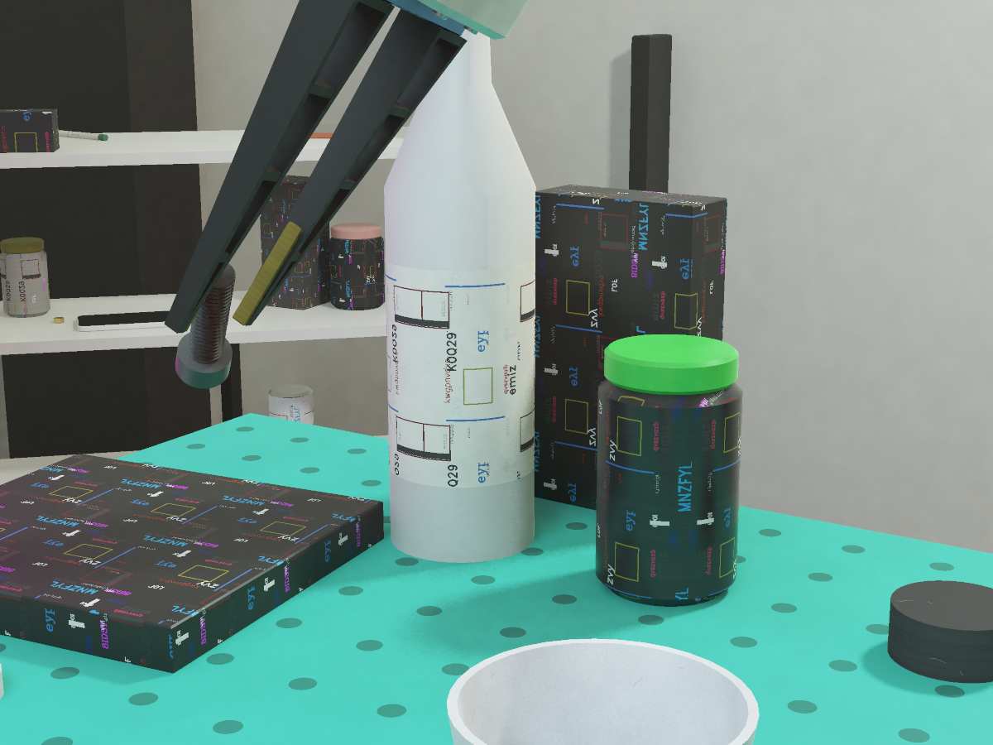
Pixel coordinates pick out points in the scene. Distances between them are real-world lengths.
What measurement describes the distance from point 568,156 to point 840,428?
0.851 m

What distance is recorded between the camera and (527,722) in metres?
0.491

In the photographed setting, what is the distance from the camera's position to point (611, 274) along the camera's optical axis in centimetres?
83.2

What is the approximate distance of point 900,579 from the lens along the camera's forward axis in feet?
2.525

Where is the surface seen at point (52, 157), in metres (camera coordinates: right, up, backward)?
(-0.580, 0.281, -2.042)

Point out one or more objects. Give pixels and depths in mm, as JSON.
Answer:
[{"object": "jar", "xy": [669, 468], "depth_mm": 713}, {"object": "bolt", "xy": [208, 338], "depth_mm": 520}]

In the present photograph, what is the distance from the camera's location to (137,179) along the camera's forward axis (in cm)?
304.3

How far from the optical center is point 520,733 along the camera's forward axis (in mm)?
490

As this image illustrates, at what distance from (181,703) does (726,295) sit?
280.7cm

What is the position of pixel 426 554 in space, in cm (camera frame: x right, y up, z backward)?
(-3.6, -9.2, -79.5)

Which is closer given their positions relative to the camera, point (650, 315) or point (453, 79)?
point (453, 79)

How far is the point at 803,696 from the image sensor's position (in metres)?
0.644

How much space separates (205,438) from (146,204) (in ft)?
7.077

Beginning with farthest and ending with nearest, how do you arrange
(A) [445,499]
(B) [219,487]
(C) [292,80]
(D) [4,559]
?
1. (B) [219,487]
2. (A) [445,499]
3. (D) [4,559]
4. (C) [292,80]

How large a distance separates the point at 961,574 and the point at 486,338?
264 millimetres

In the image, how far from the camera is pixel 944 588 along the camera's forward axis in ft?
2.277

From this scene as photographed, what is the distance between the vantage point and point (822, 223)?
3.209m

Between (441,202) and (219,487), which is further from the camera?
(219,487)
